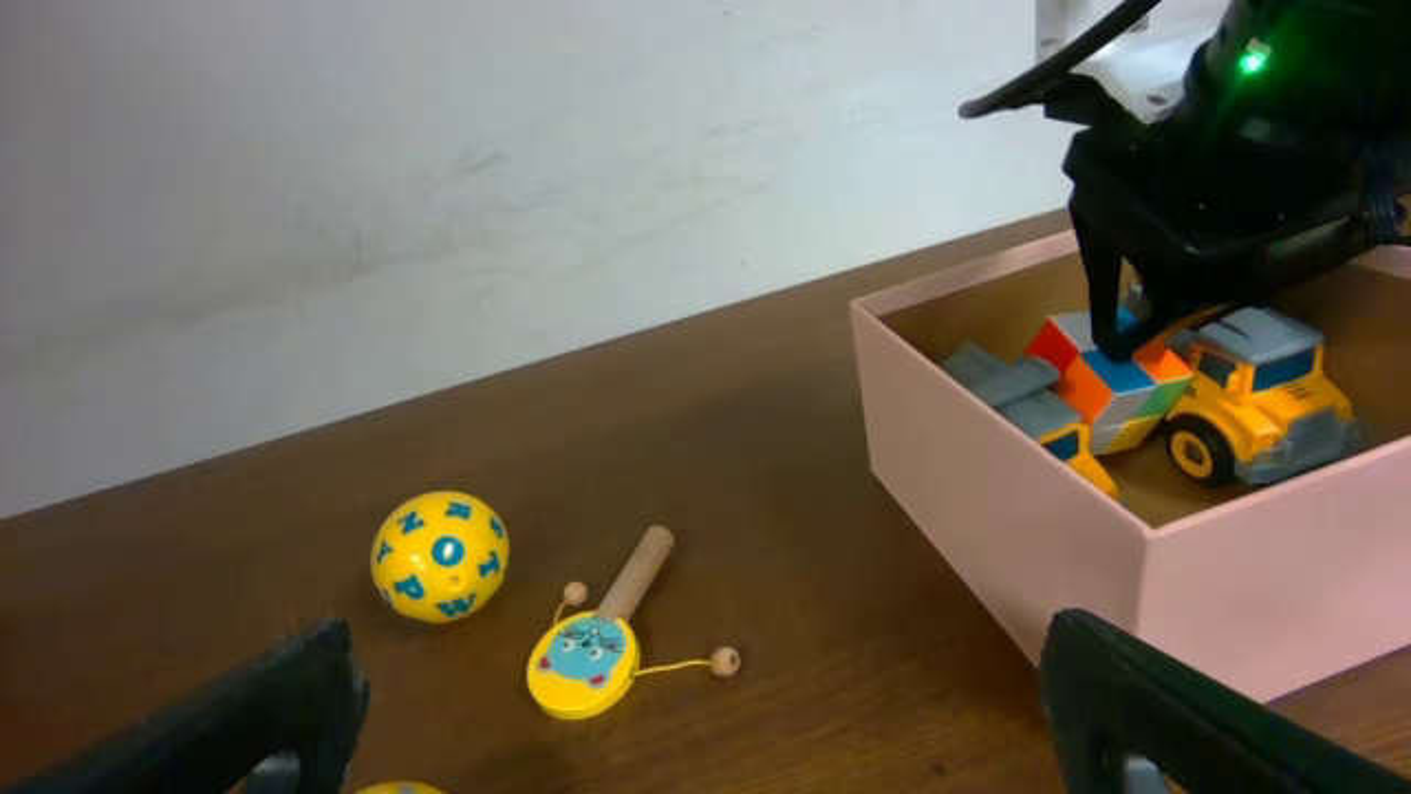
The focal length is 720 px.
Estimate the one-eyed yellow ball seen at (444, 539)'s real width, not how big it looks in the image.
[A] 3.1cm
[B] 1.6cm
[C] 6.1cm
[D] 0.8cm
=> C
